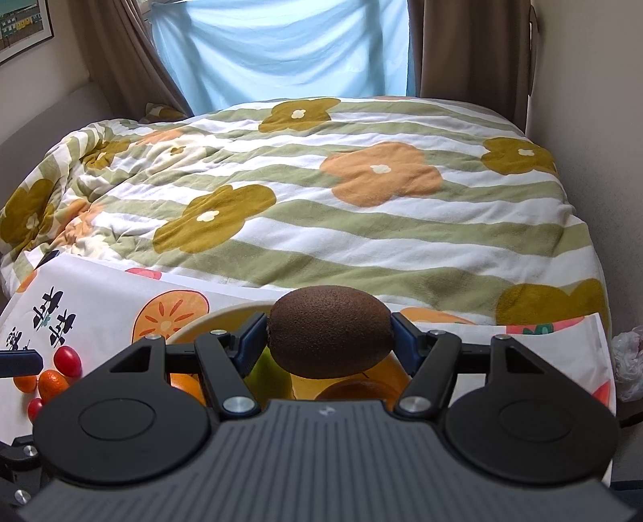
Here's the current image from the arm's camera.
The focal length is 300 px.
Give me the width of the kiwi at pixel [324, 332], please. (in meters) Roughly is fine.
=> around 0.05 meters
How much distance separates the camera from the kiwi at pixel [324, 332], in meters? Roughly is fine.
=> around 0.12 meters
